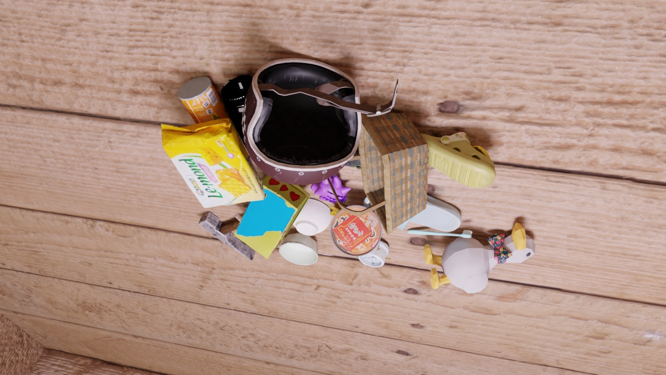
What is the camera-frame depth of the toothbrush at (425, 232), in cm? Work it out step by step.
Edge pixels: (408, 233), (472, 234)
True span parallel to the image plane ≈ 16.4 cm
Apparent span = √((472 - 408)² + (234 - 233)²) = 64 px
Focal length ≈ 480 px
Depth = focal length · true span / apparent span = 480 · 16.4 / 64 = 123.0 cm
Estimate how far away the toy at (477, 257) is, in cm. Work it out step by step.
Edge pixels: (430, 273), (535, 248)
True span parallel to the image plane ≈ 27.4 cm
Apparent span = √((535 - 430)² + (273 - 248)²) = 108 px
Depth = focal length · true span / apparent span = 480 · 27.4 / 108 = 121.8 cm
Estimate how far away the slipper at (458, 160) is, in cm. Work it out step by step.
Edge pixels: (421, 134), (495, 177)
True span parallel to the image plane ≈ 17.6 cm
Apparent span = √((495 - 421)² + (177 - 134)²) = 86 px
Depth = focal length · true span / apparent span = 480 · 17.6 / 86 = 98.2 cm
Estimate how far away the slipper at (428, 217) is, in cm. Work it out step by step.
Edge pixels: (399, 225), (459, 227)
True span parallel to the image plane ≈ 14.6 cm
Apparent span = √((459 - 399)² + (227 - 225)²) = 60 px
Depth = focal length · true span / apparent span = 480 · 14.6 / 60 = 116.8 cm
